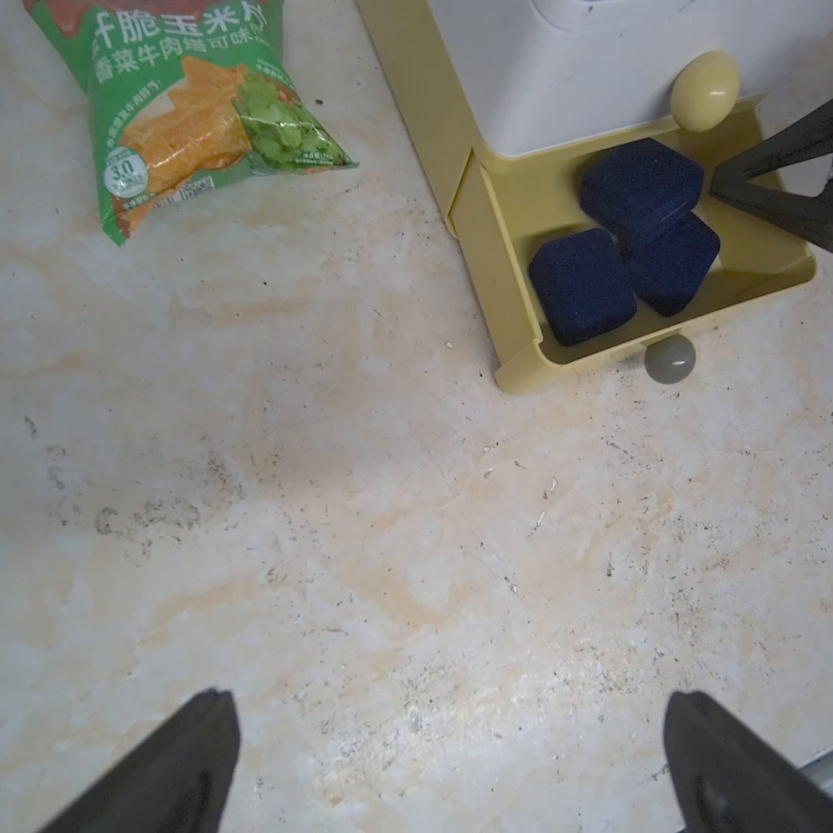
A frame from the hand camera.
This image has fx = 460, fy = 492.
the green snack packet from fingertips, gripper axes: 11 centimeters to the left, 12 centimeters up and 19 centimeters forward
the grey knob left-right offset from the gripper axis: 14 centimeters to the right
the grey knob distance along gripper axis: 20 centimeters
